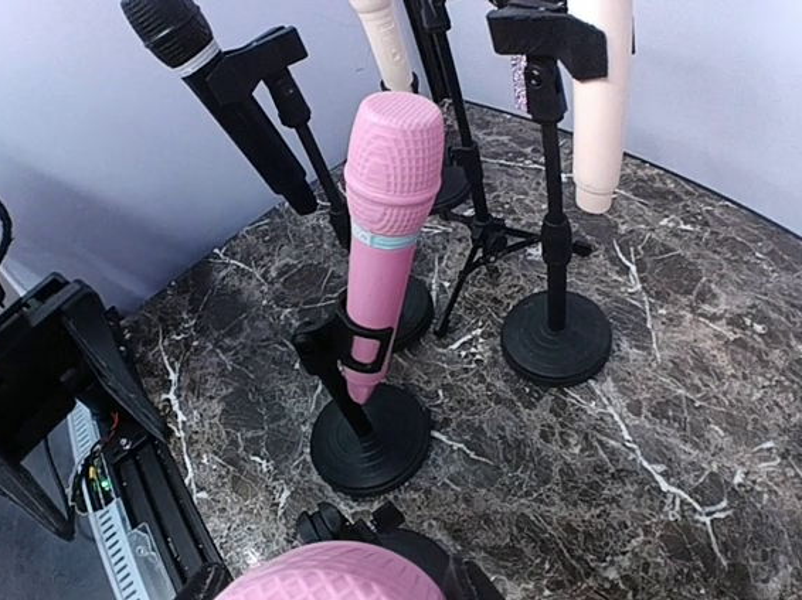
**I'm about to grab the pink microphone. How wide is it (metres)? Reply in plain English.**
About 0.037 metres, judging by the image.

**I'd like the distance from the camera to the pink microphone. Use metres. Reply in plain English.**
The camera is 0.194 metres from the pink microphone.

